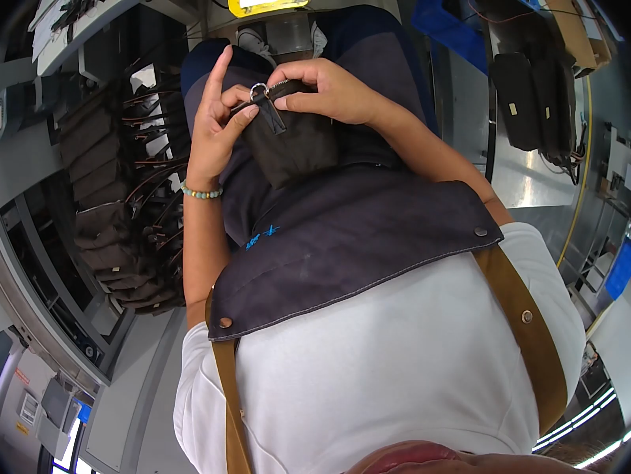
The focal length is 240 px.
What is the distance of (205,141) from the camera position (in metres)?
0.235

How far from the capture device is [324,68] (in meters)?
0.204

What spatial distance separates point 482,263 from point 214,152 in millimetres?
278

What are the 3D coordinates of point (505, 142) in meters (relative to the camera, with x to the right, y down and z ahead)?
(0.473, -0.242, 0.431)

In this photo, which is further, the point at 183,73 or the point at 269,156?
the point at 183,73

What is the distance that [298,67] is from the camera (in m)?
0.204

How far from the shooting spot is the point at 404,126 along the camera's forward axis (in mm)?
244

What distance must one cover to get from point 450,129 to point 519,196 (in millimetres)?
651

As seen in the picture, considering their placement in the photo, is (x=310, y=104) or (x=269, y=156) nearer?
(x=310, y=104)

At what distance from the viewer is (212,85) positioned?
0.208 m

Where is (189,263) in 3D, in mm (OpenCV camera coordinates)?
(-181, 37, 316)

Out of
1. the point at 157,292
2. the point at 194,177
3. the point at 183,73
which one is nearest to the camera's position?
the point at 194,177

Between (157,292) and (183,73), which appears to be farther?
(157,292)

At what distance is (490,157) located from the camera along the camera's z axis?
469 millimetres

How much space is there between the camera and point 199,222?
295mm

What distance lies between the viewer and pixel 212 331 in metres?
0.169

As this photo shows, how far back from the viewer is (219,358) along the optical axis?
15.9 centimetres

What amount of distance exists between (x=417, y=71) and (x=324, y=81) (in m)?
0.694

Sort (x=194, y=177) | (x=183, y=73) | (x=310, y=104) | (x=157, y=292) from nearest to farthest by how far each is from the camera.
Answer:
(x=310, y=104) < (x=194, y=177) < (x=183, y=73) < (x=157, y=292)

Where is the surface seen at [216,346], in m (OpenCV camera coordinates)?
(-0.077, 0.085, 0.165)

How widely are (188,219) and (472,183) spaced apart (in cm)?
38.5

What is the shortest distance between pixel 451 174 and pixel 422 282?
0.600ft

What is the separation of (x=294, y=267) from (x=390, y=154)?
0.245 metres
